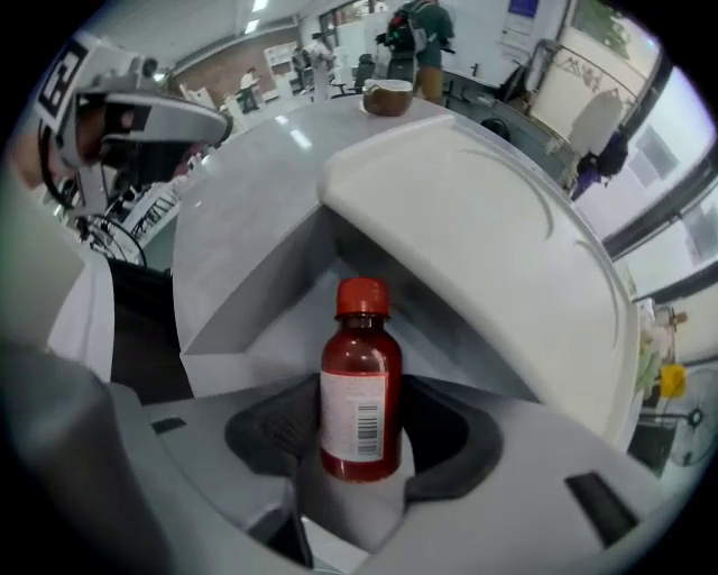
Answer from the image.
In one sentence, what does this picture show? A wide-angle view from a gripper shows its dark fingers around a small red-capped bottle, with a busy indoor workspace in the background.
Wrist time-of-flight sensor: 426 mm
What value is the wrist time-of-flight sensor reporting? 426 mm
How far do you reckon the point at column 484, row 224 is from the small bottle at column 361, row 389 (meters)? 0.100 meters
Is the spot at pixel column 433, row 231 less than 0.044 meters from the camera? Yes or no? No
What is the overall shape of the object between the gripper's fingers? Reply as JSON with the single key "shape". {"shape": "cylindrical"}
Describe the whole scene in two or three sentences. A gripper with black fingertips is at a reddish-brown bottle with a red cap and a pale barcode label, in front of an open grey and white container on a light table. A brown bowl-like object stands at the far edge of the table. Behind it is a bright room with several people, ceiling lights, and large windows on the right.
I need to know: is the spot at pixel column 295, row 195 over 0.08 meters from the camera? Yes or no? Yes
